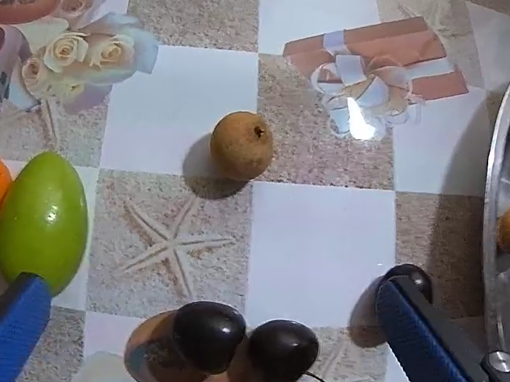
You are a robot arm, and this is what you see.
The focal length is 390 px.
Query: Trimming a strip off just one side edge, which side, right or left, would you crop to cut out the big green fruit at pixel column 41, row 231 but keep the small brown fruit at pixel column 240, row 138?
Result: left
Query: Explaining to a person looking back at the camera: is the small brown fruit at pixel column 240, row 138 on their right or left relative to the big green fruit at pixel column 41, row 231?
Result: left
